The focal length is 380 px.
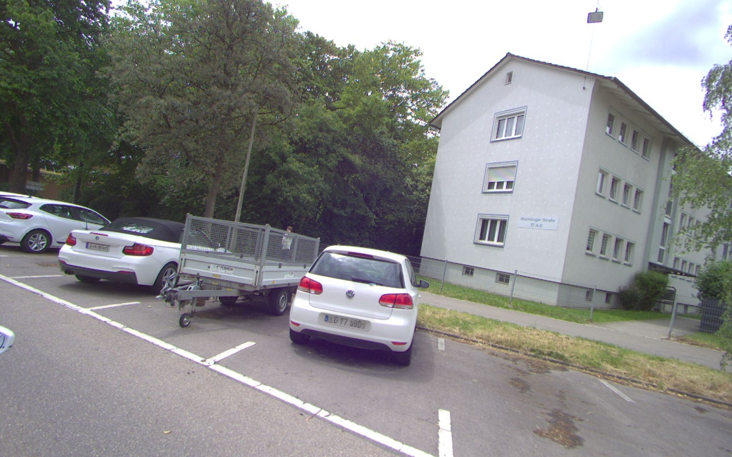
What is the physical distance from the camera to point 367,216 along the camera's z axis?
74.4ft

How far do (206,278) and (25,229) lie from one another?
6895 mm

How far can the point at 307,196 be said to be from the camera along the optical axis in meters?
17.3

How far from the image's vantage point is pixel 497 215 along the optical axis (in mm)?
18868

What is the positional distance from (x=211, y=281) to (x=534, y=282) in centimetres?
1469

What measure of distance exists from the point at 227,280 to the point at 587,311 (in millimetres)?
13986

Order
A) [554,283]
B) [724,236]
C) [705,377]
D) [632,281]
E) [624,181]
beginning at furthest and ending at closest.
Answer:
[632,281] → [624,181] → [554,283] → [724,236] → [705,377]

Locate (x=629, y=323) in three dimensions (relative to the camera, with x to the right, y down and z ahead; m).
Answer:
(9.25, 2.90, 13.31)

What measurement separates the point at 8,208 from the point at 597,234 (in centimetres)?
2121

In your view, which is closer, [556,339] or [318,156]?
[556,339]

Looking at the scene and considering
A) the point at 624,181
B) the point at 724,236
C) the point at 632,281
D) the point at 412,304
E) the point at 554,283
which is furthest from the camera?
the point at 632,281

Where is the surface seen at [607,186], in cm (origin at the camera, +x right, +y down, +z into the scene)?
(1096, -232, 1721)

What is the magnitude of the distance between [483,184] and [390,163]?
22.1ft

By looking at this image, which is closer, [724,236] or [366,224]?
[724,236]

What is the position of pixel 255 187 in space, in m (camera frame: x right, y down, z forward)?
(-5.40, -2.37, 18.05)

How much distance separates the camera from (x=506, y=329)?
325 inches

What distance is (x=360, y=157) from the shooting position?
20.5 meters

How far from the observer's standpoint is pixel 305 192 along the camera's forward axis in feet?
57.3

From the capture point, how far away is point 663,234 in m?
20.4

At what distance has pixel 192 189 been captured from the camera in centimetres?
2020

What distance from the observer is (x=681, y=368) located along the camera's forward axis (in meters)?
6.91

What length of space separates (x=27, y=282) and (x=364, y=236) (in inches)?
687

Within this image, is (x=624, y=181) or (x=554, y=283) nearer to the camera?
(x=554, y=283)
